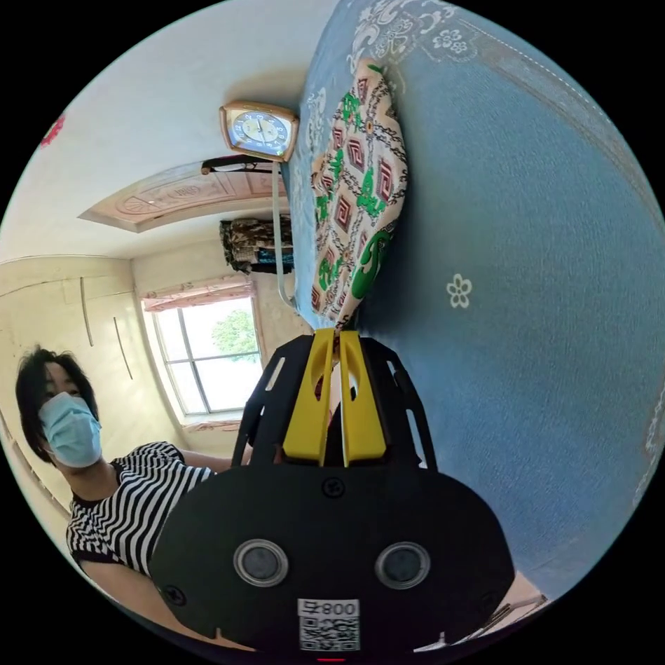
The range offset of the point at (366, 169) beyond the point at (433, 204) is 0.07m.
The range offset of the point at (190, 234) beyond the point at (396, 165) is 2.29m.
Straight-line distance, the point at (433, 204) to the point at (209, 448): 5.40m.
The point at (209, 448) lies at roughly 3.62m from the camera.
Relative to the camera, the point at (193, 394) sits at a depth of 3.66m.
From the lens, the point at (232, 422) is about 3.65m away.
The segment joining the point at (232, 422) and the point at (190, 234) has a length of 3.71m.
